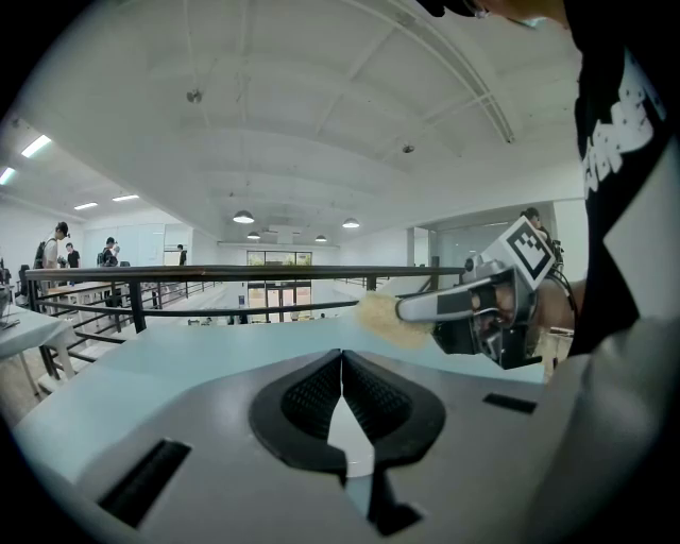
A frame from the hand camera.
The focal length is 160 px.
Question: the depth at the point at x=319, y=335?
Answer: Approximately 0.62 m.

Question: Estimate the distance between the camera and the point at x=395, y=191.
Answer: Roughly 4.38 m from the viewpoint.

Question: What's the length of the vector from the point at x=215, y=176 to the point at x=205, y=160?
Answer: ~0.63 m

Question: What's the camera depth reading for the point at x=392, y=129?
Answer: The camera is 2.37 m from the point at x=392, y=129.

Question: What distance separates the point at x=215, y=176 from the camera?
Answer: Looks like 3.29 m.

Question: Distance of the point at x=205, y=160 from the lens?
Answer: Its depth is about 2.69 m.

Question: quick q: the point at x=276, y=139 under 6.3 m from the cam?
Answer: Yep.

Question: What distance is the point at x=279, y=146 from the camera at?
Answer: I'd say 2.81 m.

